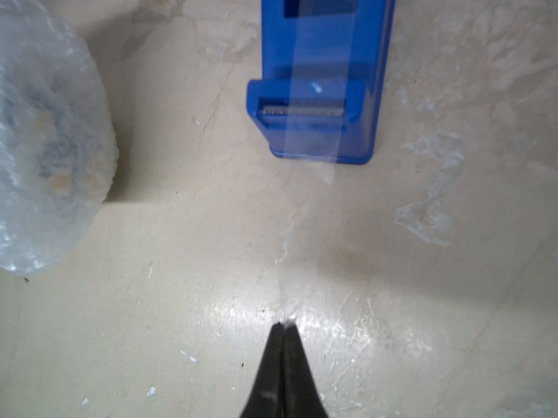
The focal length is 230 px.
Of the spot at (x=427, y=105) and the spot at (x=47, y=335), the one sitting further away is the spot at (x=47, y=335).
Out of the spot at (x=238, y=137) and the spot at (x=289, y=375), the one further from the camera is the spot at (x=238, y=137).
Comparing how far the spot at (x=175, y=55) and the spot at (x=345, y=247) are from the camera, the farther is the spot at (x=175, y=55).
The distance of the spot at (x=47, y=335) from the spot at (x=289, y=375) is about 0.286 meters.
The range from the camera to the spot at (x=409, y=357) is 0.139 meters.
